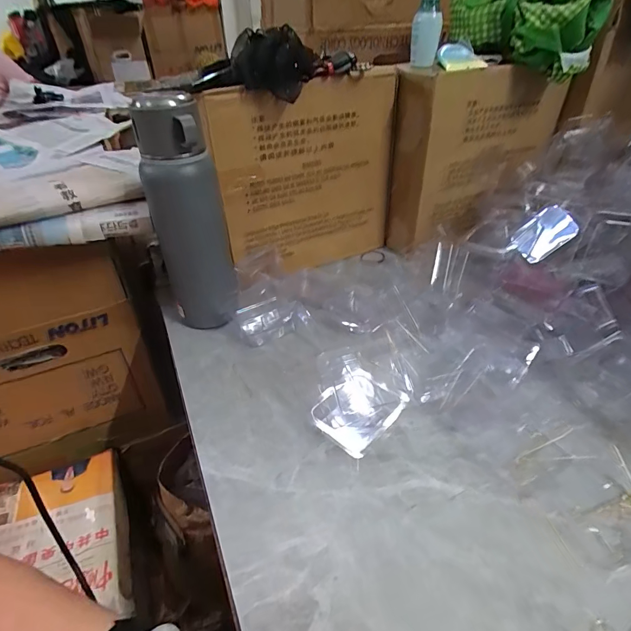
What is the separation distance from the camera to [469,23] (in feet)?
1.904

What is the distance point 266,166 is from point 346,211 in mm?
155

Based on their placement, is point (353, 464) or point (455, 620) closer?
point (455, 620)

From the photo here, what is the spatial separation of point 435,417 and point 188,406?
269 millimetres

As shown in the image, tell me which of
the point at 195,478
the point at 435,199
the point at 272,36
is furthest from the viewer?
the point at 195,478

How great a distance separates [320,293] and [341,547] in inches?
13.39

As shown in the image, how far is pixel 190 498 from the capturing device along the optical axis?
0.680m

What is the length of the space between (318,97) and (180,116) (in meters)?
0.199

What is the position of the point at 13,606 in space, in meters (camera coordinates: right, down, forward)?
(-0.200, 0.193, 0.260)

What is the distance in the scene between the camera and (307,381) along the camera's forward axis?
1.500 ft

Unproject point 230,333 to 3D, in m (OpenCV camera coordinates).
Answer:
(-0.116, 0.025, 0.535)

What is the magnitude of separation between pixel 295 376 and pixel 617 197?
1.702ft

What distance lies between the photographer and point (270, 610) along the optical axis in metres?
0.279

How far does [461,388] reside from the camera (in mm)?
427

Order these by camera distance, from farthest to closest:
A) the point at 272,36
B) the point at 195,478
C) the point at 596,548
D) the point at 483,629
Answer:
the point at 195,478, the point at 272,36, the point at 596,548, the point at 483,629

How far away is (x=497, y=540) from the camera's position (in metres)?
0.313

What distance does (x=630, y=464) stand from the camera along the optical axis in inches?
14.11

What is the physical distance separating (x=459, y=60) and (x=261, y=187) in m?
0.328

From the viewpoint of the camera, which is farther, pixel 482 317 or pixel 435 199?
pixel 435 199

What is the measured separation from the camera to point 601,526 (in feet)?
1.044

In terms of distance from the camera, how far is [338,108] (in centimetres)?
53.6

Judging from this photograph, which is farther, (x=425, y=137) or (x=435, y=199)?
(x=435, y=199)

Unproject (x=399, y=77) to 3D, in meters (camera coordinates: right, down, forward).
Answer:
(0.119, -0.336, 0.553)
